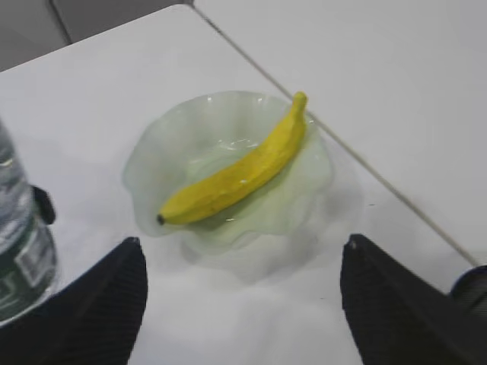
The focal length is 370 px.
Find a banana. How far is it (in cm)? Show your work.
Pixel: (240, 172)
Endpoints: (176, 225), (304, 120)
Size in the image = sqrt((304 - 176)**2 + (225 - 120)**2) = 166 px
Physical size ~ 18.5 cm
Depth = focal length * physical size / size in the image = 370 * 18.5 / 166 = 41.2 cm
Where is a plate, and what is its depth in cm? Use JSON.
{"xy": [152, 153], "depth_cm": 44.6}
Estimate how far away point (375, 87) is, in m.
0.54
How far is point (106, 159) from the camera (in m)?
0.50
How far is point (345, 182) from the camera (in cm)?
44.1
